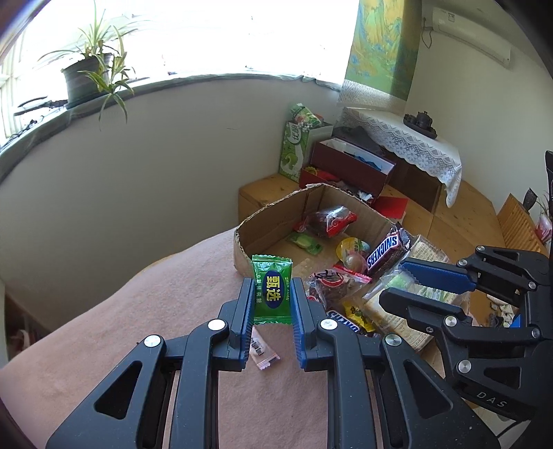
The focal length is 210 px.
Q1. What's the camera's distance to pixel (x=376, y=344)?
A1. 6.8 cm.

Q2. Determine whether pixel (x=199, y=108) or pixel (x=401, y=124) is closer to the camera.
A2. Pixel (x=199, y=108).

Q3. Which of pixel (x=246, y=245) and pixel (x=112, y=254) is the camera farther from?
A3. Pixel (x=112, y=254).

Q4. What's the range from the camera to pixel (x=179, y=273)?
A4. 23.3 cm.

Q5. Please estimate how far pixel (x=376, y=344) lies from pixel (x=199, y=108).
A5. 63.4 cm.

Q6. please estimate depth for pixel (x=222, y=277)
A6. 23.9 cm.

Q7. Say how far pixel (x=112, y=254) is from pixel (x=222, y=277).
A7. 53.2 cm.

